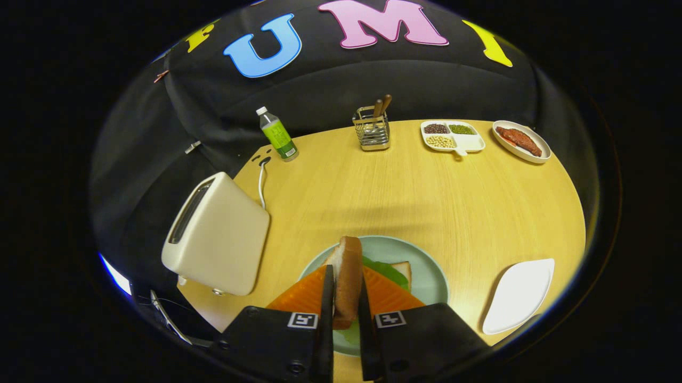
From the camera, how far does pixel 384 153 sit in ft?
1.32

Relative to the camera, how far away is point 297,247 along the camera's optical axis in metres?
0.29

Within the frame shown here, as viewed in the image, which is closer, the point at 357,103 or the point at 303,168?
the point at 303,168

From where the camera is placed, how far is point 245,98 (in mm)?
529

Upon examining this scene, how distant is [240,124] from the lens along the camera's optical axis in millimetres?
650

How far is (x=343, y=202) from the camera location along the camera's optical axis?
0.33 metres

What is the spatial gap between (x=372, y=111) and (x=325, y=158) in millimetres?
196

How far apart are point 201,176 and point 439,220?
1.05 metres

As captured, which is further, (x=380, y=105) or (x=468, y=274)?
(x=380, y=105)

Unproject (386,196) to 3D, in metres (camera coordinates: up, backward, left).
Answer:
(0.005, -0.313, -0.072)

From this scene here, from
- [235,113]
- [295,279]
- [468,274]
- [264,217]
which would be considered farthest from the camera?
[235,113]

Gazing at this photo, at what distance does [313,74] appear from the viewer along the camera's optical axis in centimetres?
44.4

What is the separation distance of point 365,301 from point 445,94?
0.66 metres

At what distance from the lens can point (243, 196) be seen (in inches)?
11.07

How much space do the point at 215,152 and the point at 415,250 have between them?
1.05 metres

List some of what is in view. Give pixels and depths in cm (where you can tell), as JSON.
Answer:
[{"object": "bread slice", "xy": [347, 277]}, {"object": "greens", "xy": [387, 270], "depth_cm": 18.3}, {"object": "plate", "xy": [426, 265], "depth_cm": 19.5}]

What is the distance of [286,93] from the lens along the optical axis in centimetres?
51.7

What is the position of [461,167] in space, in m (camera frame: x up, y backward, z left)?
(0.073, -0.301, -0.239)
